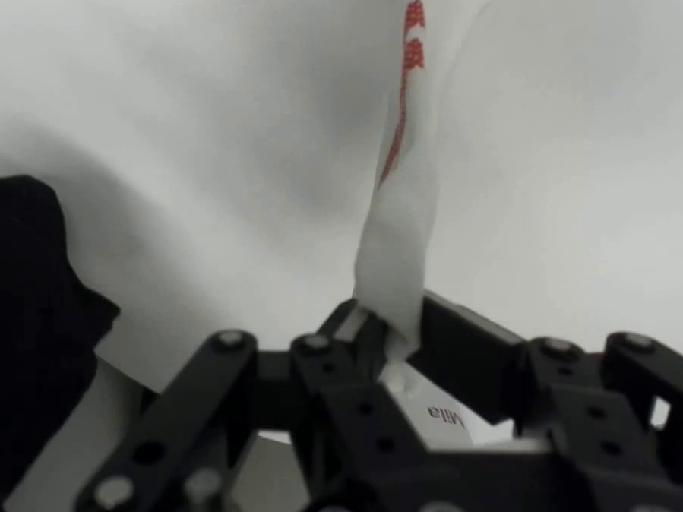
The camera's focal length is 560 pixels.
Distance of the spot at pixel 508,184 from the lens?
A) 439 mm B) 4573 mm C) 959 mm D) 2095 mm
A
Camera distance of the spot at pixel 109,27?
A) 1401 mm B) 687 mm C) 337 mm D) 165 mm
C
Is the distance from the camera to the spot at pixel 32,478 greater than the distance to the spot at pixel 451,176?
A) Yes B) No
B
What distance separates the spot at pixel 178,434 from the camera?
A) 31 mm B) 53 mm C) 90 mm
C
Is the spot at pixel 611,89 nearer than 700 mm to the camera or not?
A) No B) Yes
B
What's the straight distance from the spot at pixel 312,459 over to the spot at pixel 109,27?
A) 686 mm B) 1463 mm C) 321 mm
C
